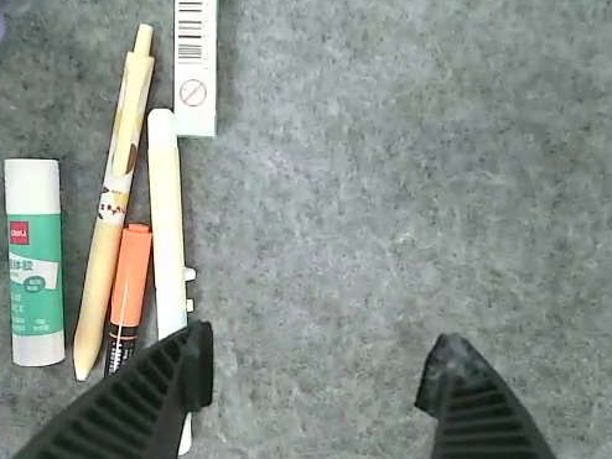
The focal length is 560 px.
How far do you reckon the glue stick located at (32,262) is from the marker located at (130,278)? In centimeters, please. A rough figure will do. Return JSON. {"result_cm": 4}
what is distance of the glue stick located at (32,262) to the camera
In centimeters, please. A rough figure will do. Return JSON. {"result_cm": 22}
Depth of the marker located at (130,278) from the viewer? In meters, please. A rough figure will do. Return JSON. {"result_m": 0.22}
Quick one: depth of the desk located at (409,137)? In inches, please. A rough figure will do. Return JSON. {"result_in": 9}
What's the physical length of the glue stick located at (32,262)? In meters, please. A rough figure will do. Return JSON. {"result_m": 0.08}
